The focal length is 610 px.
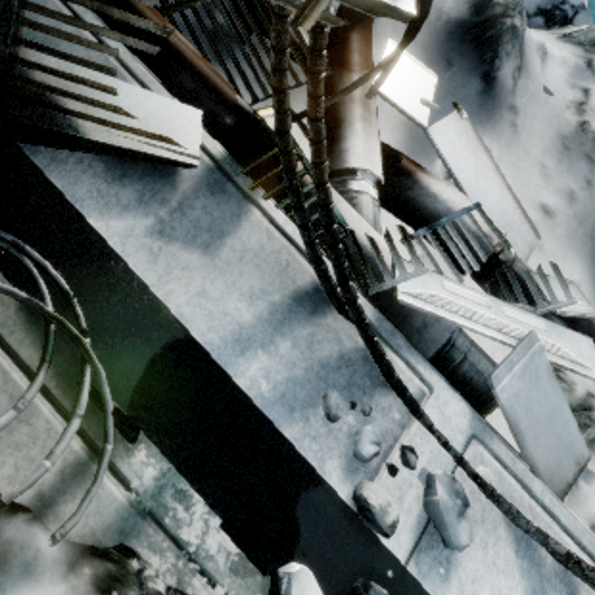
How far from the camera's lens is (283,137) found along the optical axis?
1.74 meters

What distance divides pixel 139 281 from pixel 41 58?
761 millimetres

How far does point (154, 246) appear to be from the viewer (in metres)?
1.83

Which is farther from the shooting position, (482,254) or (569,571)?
(482,254)

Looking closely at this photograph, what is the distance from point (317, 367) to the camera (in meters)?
1.96

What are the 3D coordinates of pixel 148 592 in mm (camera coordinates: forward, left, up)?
(1368, 328, -623)

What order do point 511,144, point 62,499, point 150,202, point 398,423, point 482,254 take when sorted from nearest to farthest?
point 62,499 → point 150,202 → point 398,423 → point 482,254 → point 511,144

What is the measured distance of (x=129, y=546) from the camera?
1485mm

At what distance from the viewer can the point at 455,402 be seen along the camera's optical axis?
2.20 meters

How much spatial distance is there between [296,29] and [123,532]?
82.1 inches

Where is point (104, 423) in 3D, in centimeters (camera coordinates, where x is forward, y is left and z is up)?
(153, 49, -31)

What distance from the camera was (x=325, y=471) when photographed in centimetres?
183

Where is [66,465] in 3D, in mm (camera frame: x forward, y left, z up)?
(1474, 562, -396)

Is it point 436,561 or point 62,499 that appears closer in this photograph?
point 62,499

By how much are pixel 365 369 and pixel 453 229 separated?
884 mm

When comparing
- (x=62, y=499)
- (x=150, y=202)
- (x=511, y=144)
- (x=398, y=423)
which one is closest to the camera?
(x=62, y=499)

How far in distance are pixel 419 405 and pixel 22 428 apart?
1.22 meters

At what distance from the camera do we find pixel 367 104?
2.66m

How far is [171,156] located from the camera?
6.20 feet

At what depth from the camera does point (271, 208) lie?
2.13 meters

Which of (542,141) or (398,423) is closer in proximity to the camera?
(398,423)

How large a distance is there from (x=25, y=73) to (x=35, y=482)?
3.77 ft

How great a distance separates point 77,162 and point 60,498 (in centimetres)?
96
